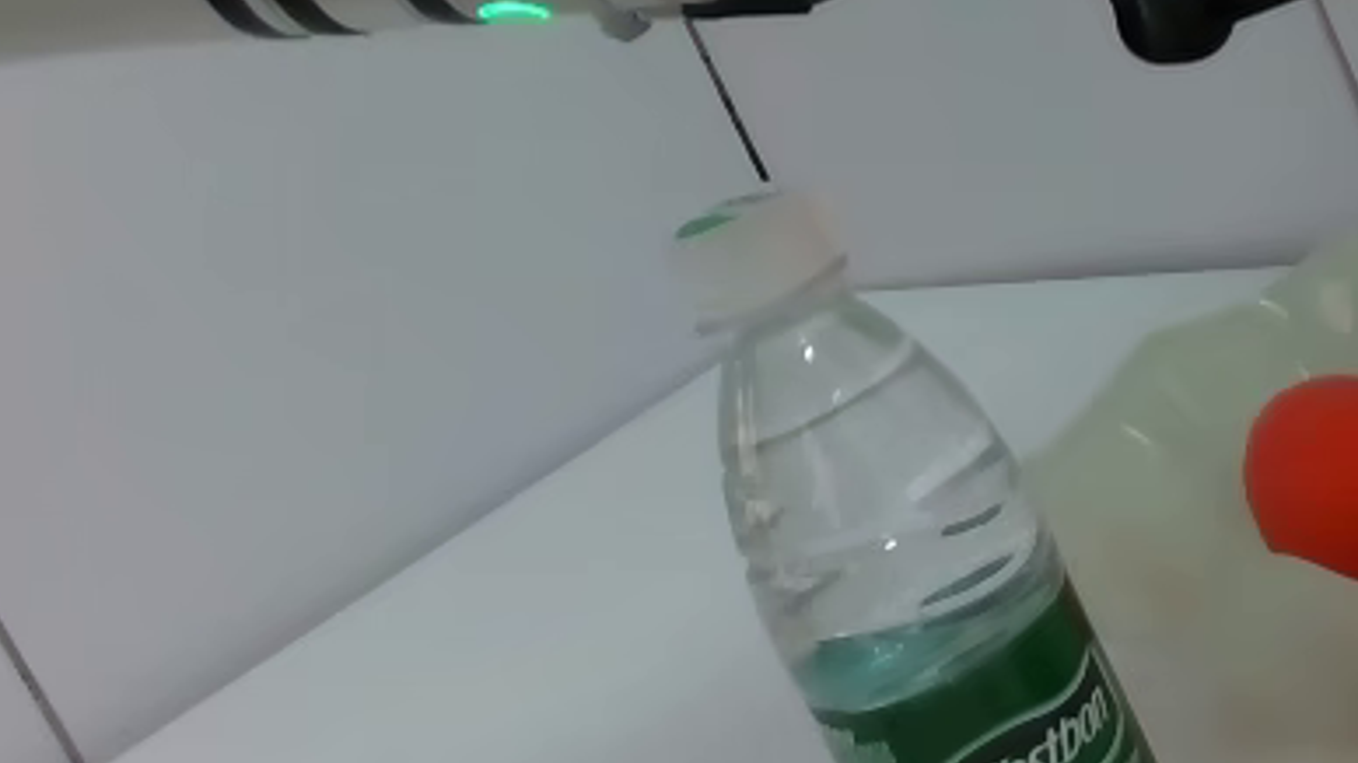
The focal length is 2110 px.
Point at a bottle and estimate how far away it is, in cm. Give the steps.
Pixel: (911, 589)
Edges: (785, 658), (1047, 533)
Size in the image = sqrt((1047 - 785)^2 + (658 - 533)^2) = 290 px
True size: about 5.7 cm
Distance = focal length * true size / size in the image = 2110 * 5.7 / 290 = 41.5 cm
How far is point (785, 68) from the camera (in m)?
1.030
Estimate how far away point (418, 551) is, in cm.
97.5
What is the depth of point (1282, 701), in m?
0.508
